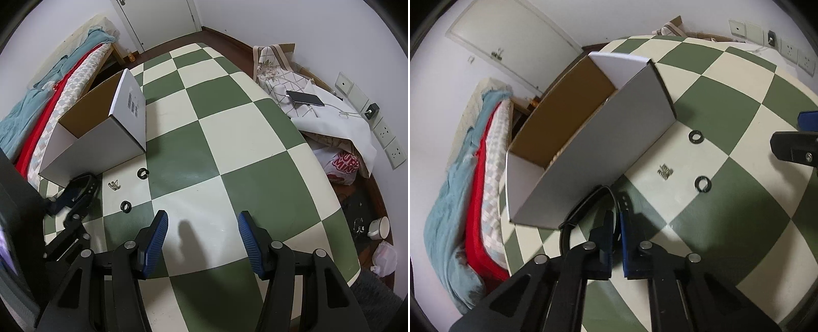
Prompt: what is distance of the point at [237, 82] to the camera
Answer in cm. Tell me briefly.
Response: Looks like 20.5 cm.

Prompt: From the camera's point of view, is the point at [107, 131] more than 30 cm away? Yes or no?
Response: no

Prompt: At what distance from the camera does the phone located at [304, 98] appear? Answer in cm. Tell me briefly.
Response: I'd say 44.9 cm.

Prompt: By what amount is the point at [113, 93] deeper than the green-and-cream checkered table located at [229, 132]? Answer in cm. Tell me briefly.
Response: My estimate is 3.3 cm.

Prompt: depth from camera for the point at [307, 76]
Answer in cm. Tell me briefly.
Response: Roughly 52.0 cm from the viewpoint.

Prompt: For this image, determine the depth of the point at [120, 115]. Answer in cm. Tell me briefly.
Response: 13.7 cm.

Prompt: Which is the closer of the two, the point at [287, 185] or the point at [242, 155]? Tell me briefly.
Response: Should be the point at [287, 185].

